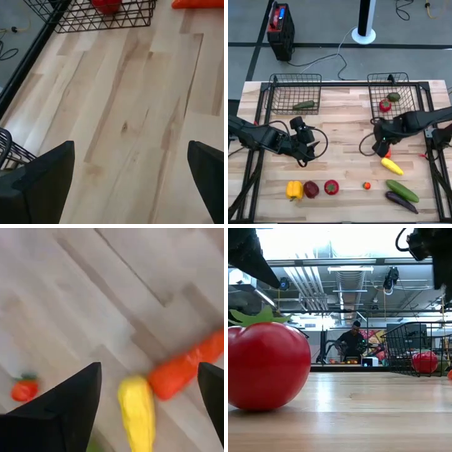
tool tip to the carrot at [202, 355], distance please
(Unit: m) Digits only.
0.128
